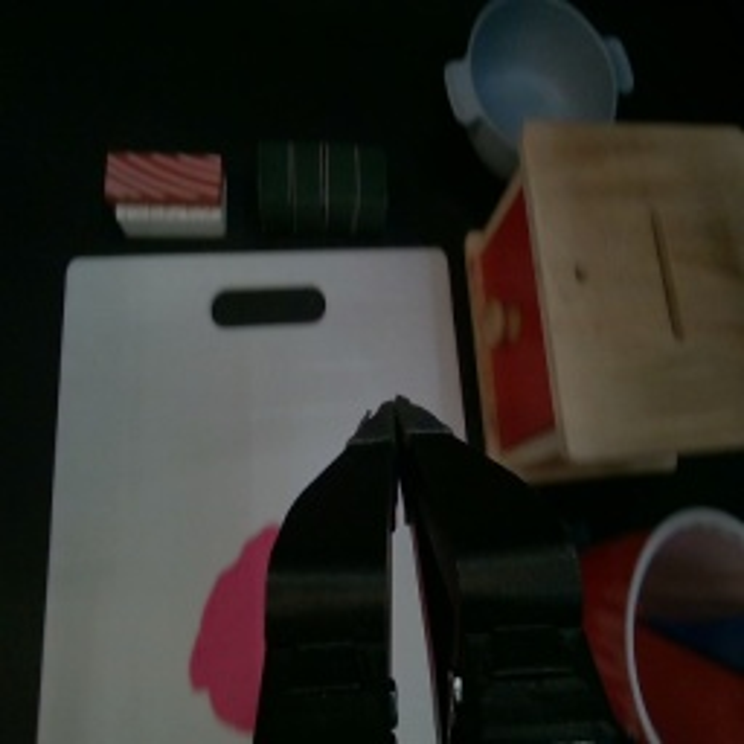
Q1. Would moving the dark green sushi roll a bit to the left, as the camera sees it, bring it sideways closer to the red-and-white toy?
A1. yes

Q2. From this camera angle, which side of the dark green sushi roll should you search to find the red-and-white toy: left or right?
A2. left

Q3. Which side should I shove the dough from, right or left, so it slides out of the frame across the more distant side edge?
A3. left

